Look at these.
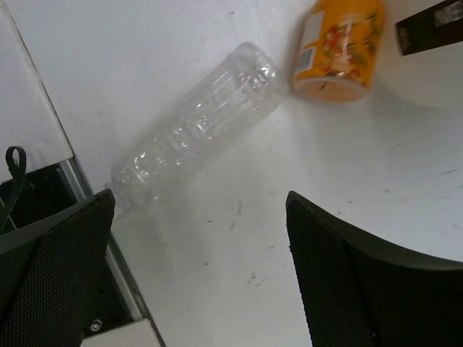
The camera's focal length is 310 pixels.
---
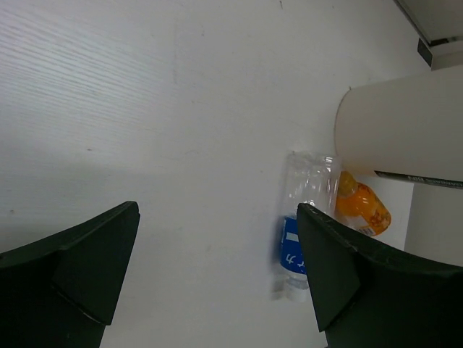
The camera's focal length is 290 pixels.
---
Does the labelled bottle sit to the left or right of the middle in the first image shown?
Right.

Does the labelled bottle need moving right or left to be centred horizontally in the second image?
Left.

